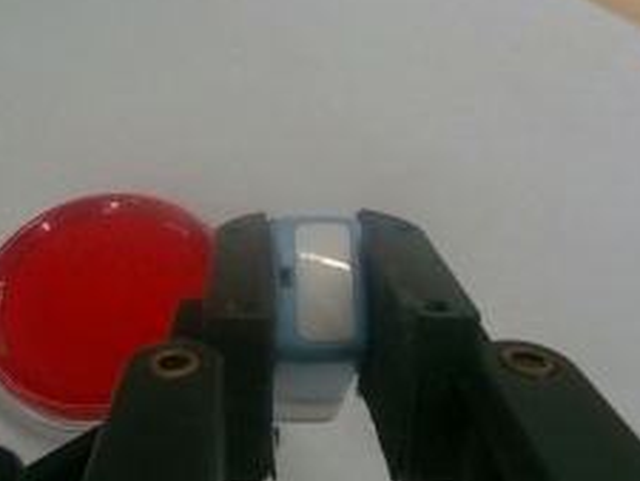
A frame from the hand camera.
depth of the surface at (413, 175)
roughly 23.9 cm
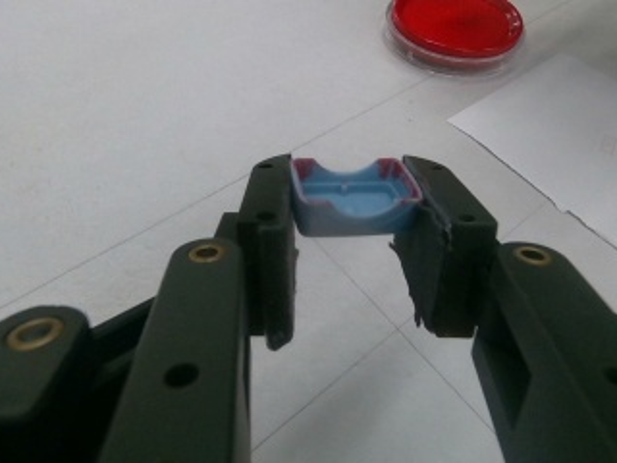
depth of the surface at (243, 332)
roughly 6.5 cm
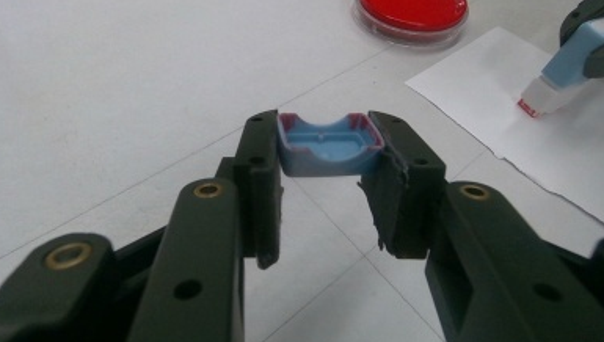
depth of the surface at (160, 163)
roughly 16.3 cm
